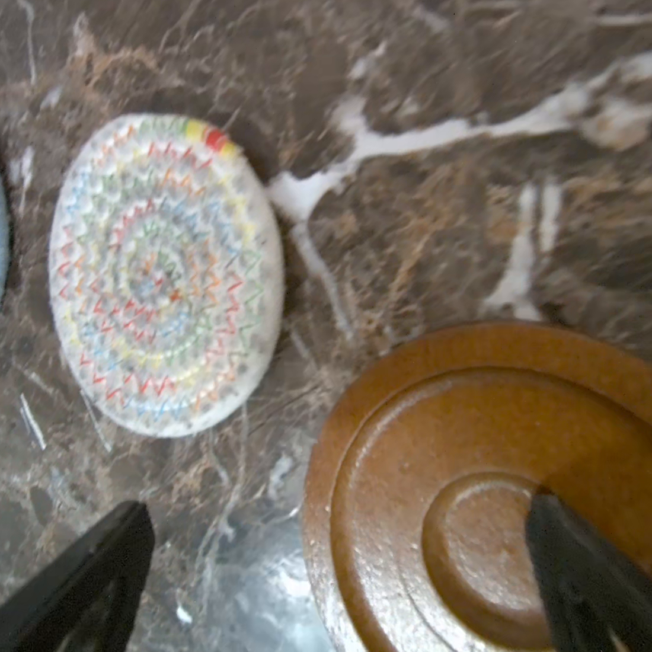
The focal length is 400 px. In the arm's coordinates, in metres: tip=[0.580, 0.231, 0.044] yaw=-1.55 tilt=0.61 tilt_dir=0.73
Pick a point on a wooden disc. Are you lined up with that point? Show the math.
Wooden disc: at (492, 413)
Going straight down, the gripper lands at: (356, 494)
Error right in the image ≈ 0.035 m
Error up in the image ≈ 0.024 m
Image right, in the arm's axes = (cos(yaw), sin(yaw)) = (cos(-1.55), sin(-1.55)) = (0.021, -1.000)
Image up, in the arm's axes = (-sin(yaw), cos(yaw)) = (1.000, 0.021)
Move = error right × image right + error up × image up = 0.035 × (0.021, -1.000) + 0.024 × (1.000, 0.021) = (0.025, -0.034) m
Target = tip + move = (0.580, 0.231) + (0.025, -0.034) = (0.605, 0.197) m
Length of the move = √(0.025² + (-0.034)²) = 0.042 m
Lined up (within 0.02 m)? 0.042 ≥ 0.02, so no
